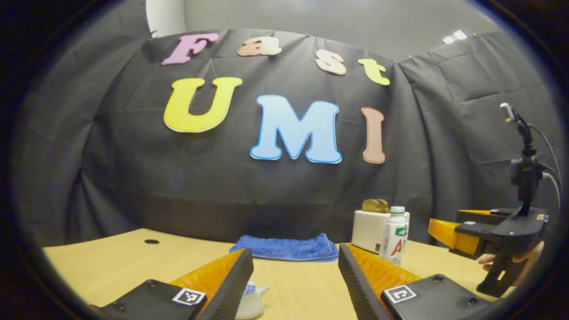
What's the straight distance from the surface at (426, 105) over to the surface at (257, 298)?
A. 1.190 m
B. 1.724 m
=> A
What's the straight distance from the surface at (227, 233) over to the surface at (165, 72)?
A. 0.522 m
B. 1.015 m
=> B
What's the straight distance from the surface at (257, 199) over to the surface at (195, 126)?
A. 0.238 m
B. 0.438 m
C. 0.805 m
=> B
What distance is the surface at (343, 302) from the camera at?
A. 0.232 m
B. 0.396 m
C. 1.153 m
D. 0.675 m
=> A
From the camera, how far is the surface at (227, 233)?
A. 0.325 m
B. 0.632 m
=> B
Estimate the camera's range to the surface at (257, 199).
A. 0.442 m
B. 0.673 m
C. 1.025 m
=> B
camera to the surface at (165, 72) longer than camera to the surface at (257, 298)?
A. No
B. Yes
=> B
